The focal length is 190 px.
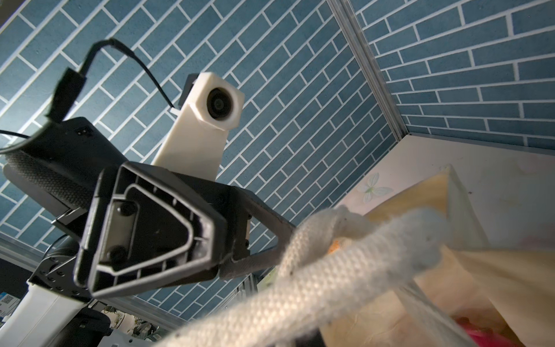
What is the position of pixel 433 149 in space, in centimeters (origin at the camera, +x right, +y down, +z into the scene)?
(43.9, -8.7, 56.8)

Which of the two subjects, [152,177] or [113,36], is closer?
[152,177]

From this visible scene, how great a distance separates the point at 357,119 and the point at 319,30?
28.1 cm

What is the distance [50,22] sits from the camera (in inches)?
16.04

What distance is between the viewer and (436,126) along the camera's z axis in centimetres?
59.2

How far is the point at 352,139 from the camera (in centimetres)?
69.4

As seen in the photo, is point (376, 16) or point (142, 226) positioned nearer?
point (142, 226)

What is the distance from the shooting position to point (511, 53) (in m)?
0.345

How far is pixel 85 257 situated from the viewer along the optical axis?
0.287 feet

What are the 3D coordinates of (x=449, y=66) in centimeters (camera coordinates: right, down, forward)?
(37.7, -24.5, 44.1)

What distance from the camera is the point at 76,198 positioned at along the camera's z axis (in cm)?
14.5

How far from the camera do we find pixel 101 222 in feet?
0.301

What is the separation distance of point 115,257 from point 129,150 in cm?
54.5

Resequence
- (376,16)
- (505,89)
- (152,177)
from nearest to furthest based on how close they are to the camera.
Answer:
(152,177) < (505,89) < (376,16)

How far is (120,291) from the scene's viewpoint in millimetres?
82

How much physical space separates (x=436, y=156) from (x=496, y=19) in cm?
29.6

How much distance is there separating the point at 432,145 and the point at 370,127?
0.633 feet
